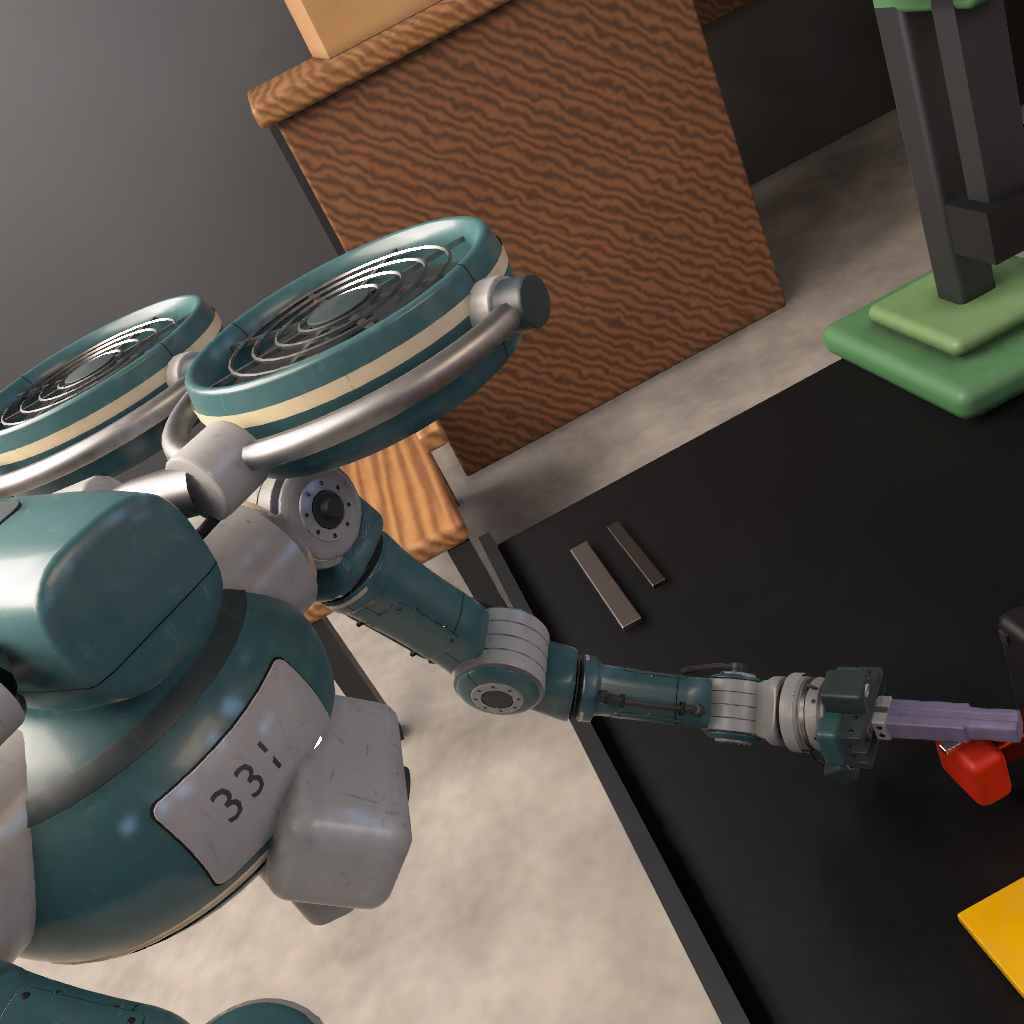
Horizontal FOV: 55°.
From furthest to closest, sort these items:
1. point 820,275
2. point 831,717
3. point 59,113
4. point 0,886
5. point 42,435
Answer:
point 59,113 > point 820,275 > point 831,717 > point 42,435 > point 0,886

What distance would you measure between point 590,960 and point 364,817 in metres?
1.400

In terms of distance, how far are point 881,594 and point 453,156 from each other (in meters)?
2.433

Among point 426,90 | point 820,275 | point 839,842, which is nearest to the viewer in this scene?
point 839,842

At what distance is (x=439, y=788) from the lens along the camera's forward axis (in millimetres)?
2344

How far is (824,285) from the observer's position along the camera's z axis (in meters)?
3.643

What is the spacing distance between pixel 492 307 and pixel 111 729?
33.3cm

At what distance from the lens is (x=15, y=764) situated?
1.834 feet

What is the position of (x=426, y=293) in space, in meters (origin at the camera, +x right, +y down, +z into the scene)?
(-0.051, -0.131, 0.585)

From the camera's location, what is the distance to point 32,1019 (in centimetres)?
48.0

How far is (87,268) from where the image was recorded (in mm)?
4276

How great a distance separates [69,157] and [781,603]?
396.6 centimetres

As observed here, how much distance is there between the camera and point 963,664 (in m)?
0.981

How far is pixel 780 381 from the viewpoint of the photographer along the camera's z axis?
321.2cm

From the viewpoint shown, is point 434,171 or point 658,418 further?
point 658,418

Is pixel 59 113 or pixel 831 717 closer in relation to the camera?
pixel 831 717

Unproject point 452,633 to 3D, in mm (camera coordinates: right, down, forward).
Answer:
(-50, 103, 829)

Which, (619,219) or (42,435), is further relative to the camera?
(619,219)

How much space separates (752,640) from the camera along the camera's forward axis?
1.133 meters

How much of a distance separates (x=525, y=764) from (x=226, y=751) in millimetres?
1782

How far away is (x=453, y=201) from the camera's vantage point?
3.177 metres

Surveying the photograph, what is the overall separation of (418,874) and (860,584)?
1386 millimetres

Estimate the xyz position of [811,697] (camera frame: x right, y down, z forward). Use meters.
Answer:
(0.257, 0.159, 0.839)
